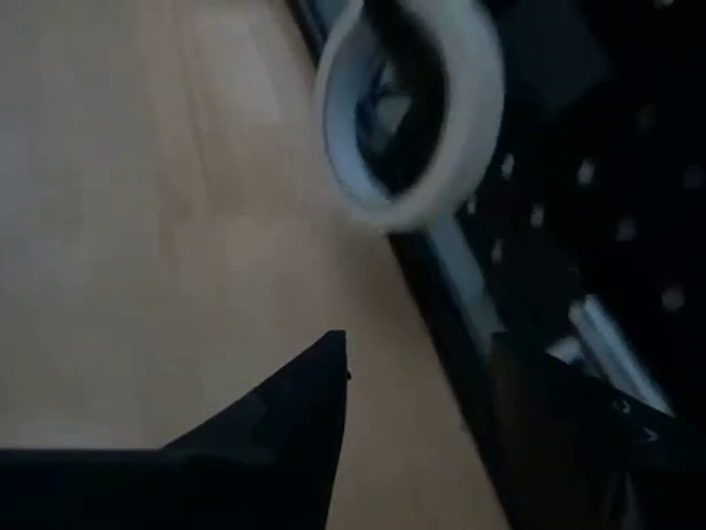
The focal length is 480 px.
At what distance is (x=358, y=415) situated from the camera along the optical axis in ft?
0.797

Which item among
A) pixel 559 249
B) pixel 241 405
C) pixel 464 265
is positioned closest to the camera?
pixel 241 405

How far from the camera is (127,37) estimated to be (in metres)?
0.339

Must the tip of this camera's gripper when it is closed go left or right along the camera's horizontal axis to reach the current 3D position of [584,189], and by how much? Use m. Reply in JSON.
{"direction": "right", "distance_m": 0.088}

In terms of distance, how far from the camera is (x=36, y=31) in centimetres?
31.6

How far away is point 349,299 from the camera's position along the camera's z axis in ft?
0.914

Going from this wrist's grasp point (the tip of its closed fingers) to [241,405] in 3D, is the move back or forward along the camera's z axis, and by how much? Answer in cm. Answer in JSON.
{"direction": "back", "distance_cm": 3.7}

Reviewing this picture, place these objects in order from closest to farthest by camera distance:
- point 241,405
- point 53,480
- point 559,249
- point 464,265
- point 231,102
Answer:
point 53,480 → point 241,405 → point 559,249 → point 464,265 → point 231,102

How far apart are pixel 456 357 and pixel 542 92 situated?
0.144m

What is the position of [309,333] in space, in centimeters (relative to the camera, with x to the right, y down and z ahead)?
(-2.3, 3.7, 25.9)

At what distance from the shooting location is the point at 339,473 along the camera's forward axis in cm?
22.5

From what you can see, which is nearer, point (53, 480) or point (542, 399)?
point (53, 480)

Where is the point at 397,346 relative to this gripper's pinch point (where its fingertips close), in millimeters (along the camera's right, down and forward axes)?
(11, 27, 163)

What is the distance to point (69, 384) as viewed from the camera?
213 mm

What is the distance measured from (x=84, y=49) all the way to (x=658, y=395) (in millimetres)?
380

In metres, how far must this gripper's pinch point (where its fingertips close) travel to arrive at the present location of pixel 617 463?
0.054

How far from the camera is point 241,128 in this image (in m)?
0.325

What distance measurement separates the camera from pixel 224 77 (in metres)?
0.347

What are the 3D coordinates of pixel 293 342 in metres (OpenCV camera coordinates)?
(-0.031, 0.041, 0.254)

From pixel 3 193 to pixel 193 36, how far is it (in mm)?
183

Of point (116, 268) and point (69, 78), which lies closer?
point (116, 268)

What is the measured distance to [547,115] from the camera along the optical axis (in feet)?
0.714

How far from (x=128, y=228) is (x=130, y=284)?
0.113 feet

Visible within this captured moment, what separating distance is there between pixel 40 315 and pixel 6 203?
2.66 inches

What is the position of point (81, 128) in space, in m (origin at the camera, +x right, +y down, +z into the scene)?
(-0.159, -0.080, 0.287)

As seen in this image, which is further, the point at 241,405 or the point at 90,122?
the point at 90,122

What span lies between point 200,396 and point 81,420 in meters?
0.049
